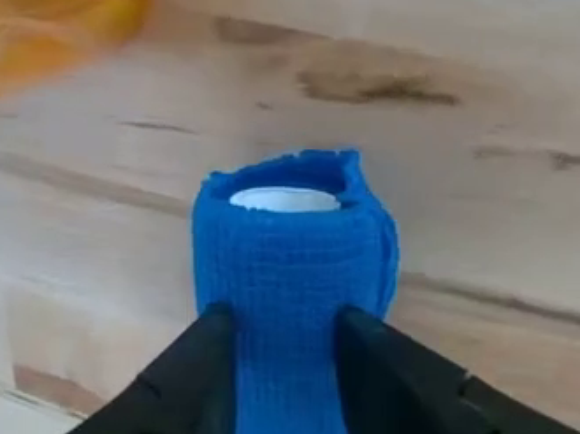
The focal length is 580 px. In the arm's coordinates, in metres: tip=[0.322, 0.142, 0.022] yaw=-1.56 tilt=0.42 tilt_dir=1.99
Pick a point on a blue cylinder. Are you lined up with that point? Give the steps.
Blue cylinder: pixel (292, 290)
Going straight down, the gripper lands at: (296, 327)
Gap right in the image ~ -0.001 m
Gap up in the image ~ 0.010 m
Image right, in the arm's axes = (cos(yaw), sin(yaw)) = (cos(-1.56), sin(-1.56)) = (0.011, -1.000)
Image up, in the arm's axes = (-sin(yaw), cos(yaw)) = (1.000, 0.011)
Move = gap right * image right + gap up * image up = -0.001 * (0.011, -1.000) + 0.010 * (1.000, 0.011) = (0.010, 0.001) m
New position = tip + move = (0.322, 0.142) + (0.010, 0.001) = (0.332, 0.143) m
Distance to move = sqrt(0.010**2 + 0.001**2) = 0.010 m
Lined up (within 0.02 m)? 0.010 < 0.02, so yes
